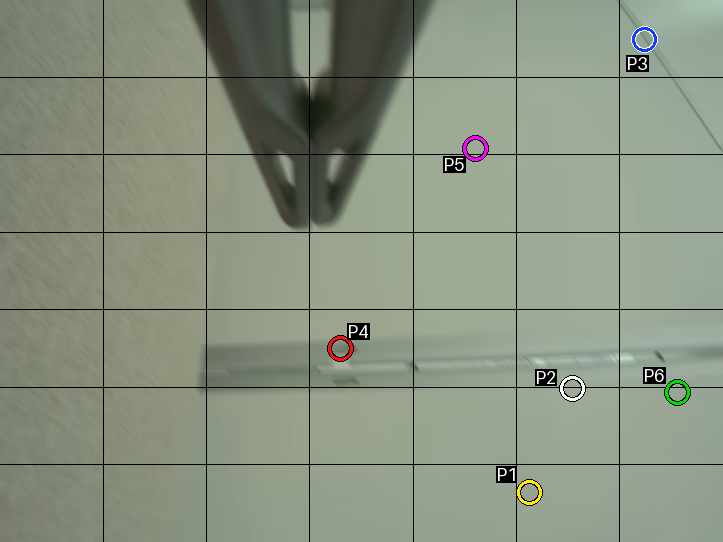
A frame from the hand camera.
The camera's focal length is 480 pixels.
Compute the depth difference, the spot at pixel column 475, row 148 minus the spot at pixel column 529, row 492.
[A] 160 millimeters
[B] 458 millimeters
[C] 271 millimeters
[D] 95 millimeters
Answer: [C]
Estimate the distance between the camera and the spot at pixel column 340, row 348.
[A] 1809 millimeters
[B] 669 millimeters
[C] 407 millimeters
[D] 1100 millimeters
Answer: [B]
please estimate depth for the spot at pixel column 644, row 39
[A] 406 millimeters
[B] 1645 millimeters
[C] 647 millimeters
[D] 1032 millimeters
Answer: [D]
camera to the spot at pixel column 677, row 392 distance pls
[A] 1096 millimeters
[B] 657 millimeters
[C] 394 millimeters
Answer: [B]
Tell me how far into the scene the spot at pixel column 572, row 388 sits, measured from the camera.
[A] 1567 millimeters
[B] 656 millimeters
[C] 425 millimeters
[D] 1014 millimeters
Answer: [B]
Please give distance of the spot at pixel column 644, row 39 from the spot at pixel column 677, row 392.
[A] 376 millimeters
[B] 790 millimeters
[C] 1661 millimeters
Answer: [B]
